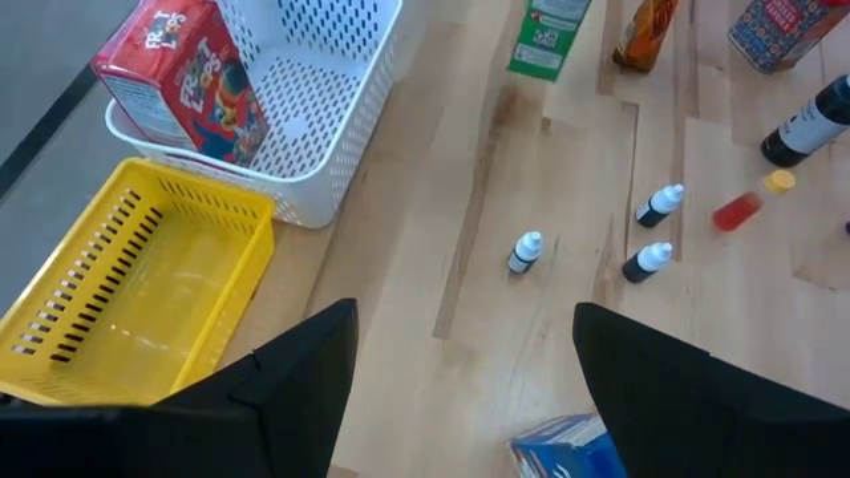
The distance from the gripper fingertips to the yellow bin at (x=120, y=323) is what? Answer in cm.
29.4

Please tell me how far I should go up or down in the gripper's frame to center on the box at (x=166, y=64). Answer in cm. Count up as positive.
6.8

Is the blue carton at (x=562, y=450) to the gripper's left or to its right?
right

Compute the distance along the gripper's forward axis from the finger tips to the blue carton at (x=562, y=450). Answer in cm.
5.0

Is the gripper to the left of the box at (x=166, y=64) in the image?
No

How far forward until the jaws are level with the box at (x=166, y=64)? Answer in cm.
15.8

